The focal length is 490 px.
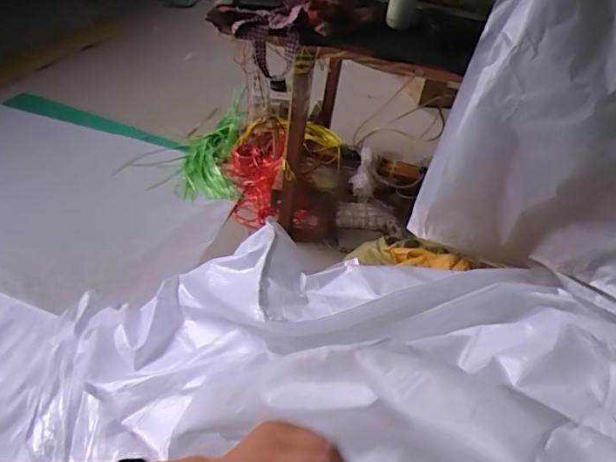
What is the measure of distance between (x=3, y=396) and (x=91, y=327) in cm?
32.2

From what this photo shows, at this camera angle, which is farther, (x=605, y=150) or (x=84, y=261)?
(x=84, y=261)

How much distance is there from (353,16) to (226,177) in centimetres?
90.9

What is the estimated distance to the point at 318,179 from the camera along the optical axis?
6.597ft

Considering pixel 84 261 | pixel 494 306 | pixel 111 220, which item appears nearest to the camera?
pixel 494 306

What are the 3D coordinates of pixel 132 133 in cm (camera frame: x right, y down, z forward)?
(-78.2, -43.1, 212.3)

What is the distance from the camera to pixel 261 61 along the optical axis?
4.240 ft

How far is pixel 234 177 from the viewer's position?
78.00 inches

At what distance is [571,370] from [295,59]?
3.386 ft

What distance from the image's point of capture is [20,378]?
1.25 m

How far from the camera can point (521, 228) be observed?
1205 millimetres

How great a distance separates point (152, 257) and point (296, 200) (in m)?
0.67

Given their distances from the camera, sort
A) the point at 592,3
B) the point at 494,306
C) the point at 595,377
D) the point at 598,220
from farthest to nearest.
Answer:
1. the point at 598,220
2. the point at 592,3
3. the point at 494,306
4. the point at 595,377

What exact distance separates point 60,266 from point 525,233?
149.7 cm

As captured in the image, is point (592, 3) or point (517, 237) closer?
point (592, 3)

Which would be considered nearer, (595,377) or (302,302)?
(595,377)

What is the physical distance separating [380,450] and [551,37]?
99.9 cm

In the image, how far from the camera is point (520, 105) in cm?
109.3

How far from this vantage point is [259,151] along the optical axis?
1928 millimetres

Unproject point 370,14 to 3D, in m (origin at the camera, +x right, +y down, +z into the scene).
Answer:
(0.165, -0.573, 1.290)

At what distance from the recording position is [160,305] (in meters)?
1.20

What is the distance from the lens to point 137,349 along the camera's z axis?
1111 millimetres

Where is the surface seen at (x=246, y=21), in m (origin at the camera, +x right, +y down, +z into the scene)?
(-0.152, -0.514, 1.184)
